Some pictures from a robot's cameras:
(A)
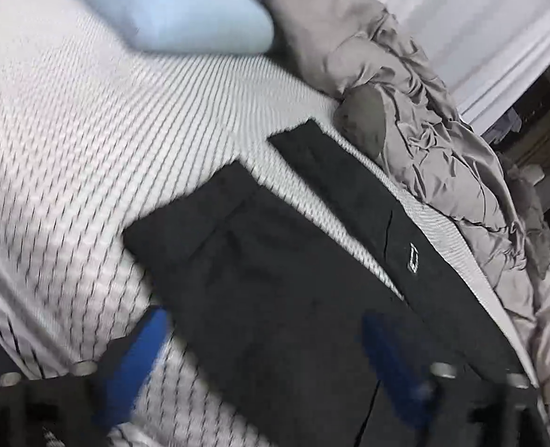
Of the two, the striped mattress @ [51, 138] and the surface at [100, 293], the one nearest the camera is the surface at [100, 293].
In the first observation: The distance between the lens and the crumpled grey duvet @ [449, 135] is seventy-two centimetres.
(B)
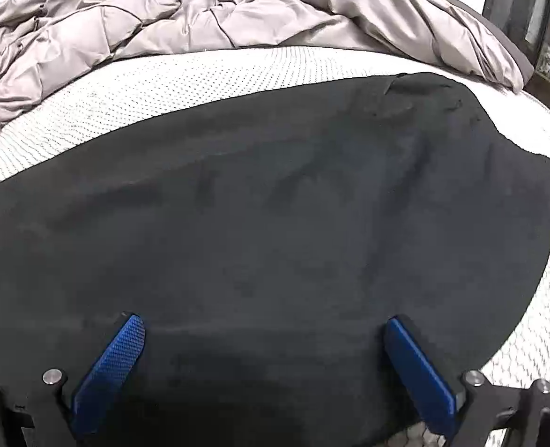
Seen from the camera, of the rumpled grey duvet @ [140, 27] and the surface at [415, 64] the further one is the surface at [415, 64].
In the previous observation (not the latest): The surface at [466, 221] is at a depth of sixty-six centimetres.
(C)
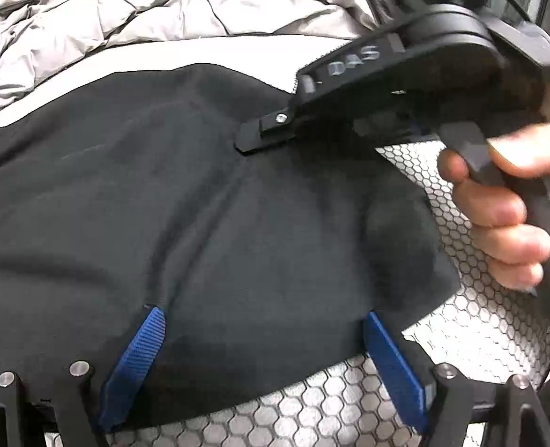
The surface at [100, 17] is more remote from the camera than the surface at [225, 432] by twenty-six centimetres.
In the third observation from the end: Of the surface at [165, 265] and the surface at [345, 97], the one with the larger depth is the surface at [345, 97].
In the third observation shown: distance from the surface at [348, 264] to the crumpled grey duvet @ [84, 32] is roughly fifty-seven centimetres
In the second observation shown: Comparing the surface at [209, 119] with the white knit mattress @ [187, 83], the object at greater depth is the white knit mattress @ [187, 83].
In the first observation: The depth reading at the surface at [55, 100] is seventeen centimetres.
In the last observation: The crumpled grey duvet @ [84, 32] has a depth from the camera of thirty-five centimetres.
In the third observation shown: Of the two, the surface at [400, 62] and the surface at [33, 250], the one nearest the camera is the surface at [400, 62].
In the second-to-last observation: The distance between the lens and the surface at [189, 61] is forty-one centimetres.
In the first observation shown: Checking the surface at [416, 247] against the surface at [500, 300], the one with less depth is the surface at [416, 247].
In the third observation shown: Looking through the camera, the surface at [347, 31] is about fifty-two centimetres away.
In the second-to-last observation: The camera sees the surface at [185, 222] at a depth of sixteen centimetres.
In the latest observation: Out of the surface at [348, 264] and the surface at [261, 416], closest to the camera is the surface at [261, 416].
